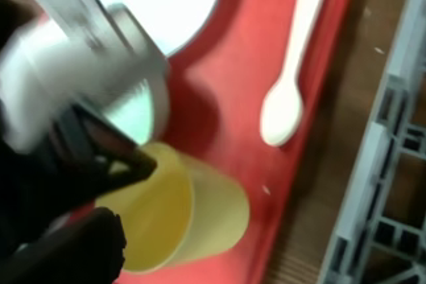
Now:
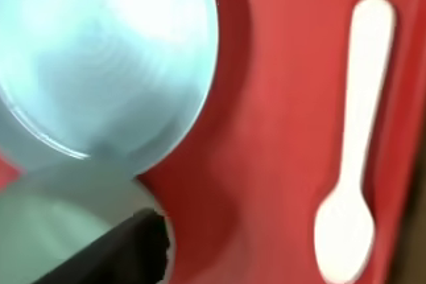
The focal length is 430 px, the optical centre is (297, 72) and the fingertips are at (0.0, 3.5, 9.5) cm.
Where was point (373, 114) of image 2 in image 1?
[308, 34]
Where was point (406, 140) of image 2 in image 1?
[327, 50]
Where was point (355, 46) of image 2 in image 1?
out of view
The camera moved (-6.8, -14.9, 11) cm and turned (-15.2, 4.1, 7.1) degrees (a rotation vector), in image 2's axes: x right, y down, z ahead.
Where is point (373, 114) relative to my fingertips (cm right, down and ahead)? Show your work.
Same point in image 1: (308, 34)
Lens distortion: small
With the camera's turn undone = (308, 34) rotated by (15.2, -4.1, -7.1) degrees = (264, -86)
Parallax in y = -86 - 114 = -200 px
Pixels from centre = -86 - 72 = -158 px
Depth = (focal length * move down - pixels from centre * move ahead) / parallax = (430 * (-14.9) - (-158) * 11) / (-200) = (-6407 - (-1738)) / (-200) = -4669 / (-200) = 23.3 cm
Right of the camera = (x - centre x) * depth / focal length = (373 - 297) * 23.3 / 430 = 4.1 cm
Down from the camera = (y - centre y) * depth / focal length = (114 - 72) * 23.3 / 430 = 2.3 cm
Offset = (right, down, depth) - fingertips = (4.1, 2.3, 23.3) - (0.0, 3.5, 9.5) = (4.1, -1.2, 13.8) cm
Between the fingers? no
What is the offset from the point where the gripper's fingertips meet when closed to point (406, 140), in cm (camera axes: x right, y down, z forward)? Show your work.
Same point in image 1: (327, 50)
Lens distortion: small
With the camera's turn undone = (327, 50) rotated by (15.2, -4.1, -7.1) degrees = (286, -70)
Parallax in y = -70 - 140 = -210 px
Pixels from centre = -70 - 72 = -142 px
Depth = (focal length * move down - pixels from centre * move ahead) / parallax = (430 * (-14.9) - (-142) * 11) / (-210) = (-6407 - (-1562)) / (-210) = -4845 / (-210) = 23.1 cm
Right of the camera = (x - centre x) * depth / focal length = (406 - 297) * 23.1 / 430 = 5.9 cm
Down from the camera = (y - centre y) * depth / focal length = (140 - 72) * 23.1 / 430 = 3.7 cm
Offset = (right, down, depth) - fingertips = (5.9, 3.7, 23.1) - (0.0, 3.5, 9.5) = (5.9, 0.2, 13.6) cm
Between the fingers? no
